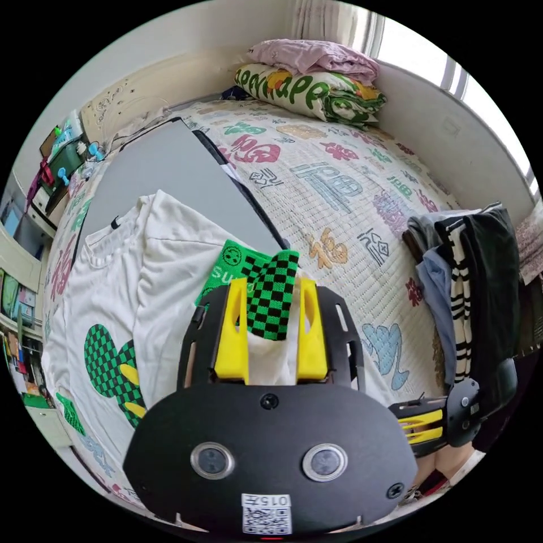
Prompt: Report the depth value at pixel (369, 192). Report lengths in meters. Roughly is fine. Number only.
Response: 0.43

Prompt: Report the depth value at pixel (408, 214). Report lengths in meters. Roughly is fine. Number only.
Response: 0.41

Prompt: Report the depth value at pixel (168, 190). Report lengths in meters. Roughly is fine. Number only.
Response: 0.35

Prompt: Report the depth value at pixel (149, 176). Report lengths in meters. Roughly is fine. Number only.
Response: 0.40

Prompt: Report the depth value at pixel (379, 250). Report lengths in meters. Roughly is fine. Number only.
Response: 0.34

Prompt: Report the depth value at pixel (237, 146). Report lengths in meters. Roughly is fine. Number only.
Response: 0.48

